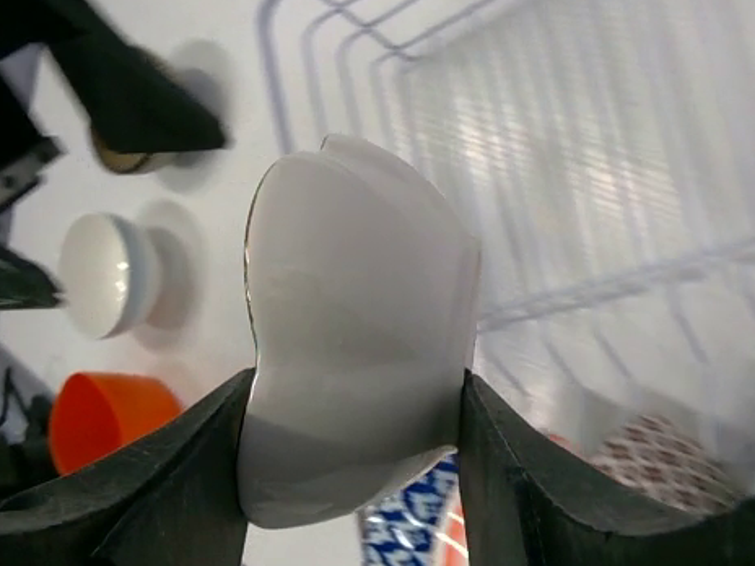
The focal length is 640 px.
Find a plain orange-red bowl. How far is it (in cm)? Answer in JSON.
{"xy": [101, 409], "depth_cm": 62.6}
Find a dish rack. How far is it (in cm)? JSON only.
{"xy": [645, 103], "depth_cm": 36.7}
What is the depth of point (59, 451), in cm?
61.4
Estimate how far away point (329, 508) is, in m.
0.130
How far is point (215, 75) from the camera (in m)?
0.576
